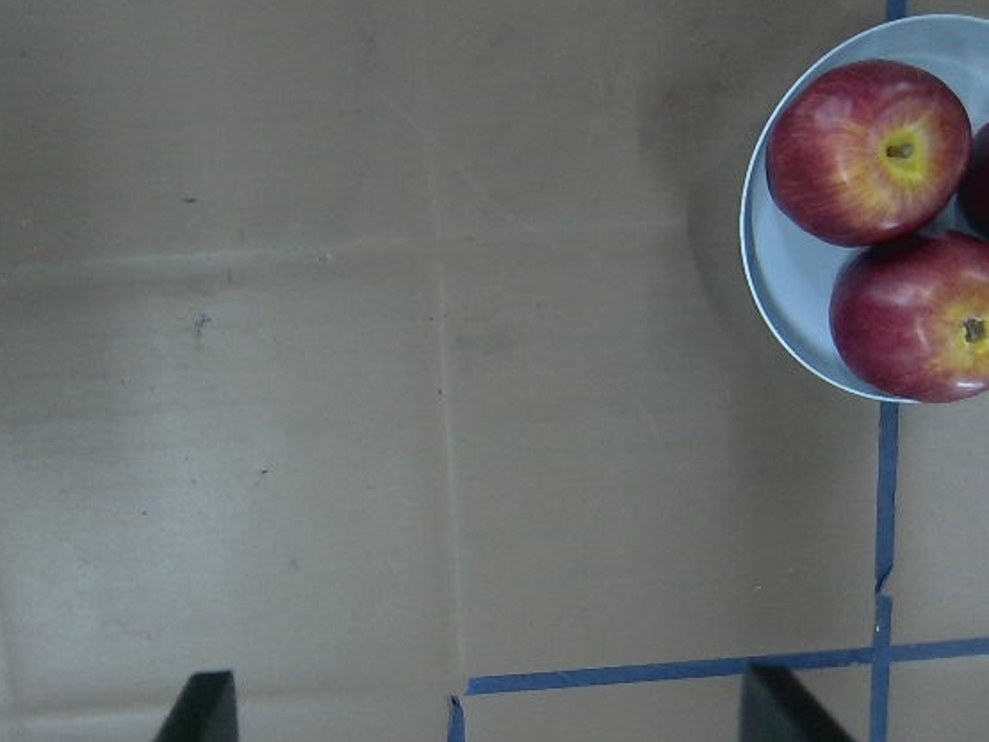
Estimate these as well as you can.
- Want the apple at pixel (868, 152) farther from the image centre? Push it from which side, right or left?
- left
- Which side of the gripper, left or right, faces toward the apple in the camera image?
- right
- If the robot turned its wrist camera as little as possible so that the plate at pixel (793, 268) ended up dead centre, would it turn right or left?
- right
- Which side of the frame should the arm head for if it wants to avoid the plate at pixel (793, 268): right or left?
- left
